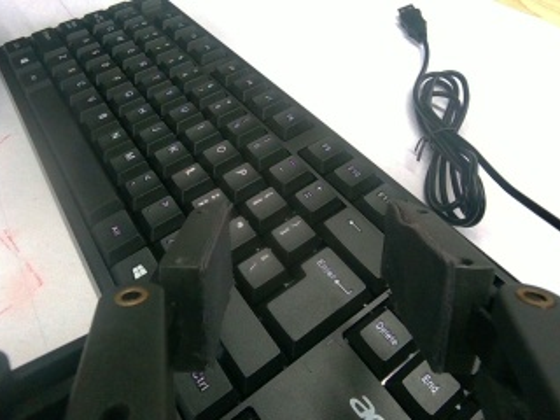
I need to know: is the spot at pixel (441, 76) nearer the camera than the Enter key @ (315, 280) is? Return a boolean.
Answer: false
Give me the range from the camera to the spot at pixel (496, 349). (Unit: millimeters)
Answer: 66 mm
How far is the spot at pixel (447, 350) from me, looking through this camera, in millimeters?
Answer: 74 mm
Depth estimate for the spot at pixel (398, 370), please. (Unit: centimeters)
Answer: 12 cm
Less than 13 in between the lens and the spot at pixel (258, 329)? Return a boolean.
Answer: true
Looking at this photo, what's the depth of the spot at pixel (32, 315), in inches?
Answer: 6 in
